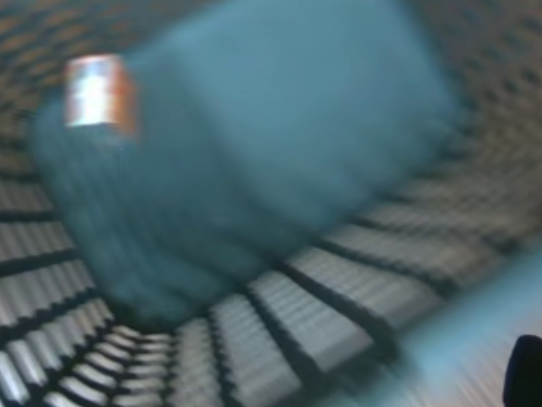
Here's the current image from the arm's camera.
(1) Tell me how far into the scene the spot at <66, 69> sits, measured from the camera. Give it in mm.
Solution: 398 millimetres or so.
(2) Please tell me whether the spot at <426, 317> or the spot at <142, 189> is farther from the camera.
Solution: That would be the spot at <142, 189>.
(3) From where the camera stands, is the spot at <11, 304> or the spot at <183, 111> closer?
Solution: The spot at <11, 304> is closer.
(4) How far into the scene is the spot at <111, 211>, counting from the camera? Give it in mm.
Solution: 420 millimetres from the camera.
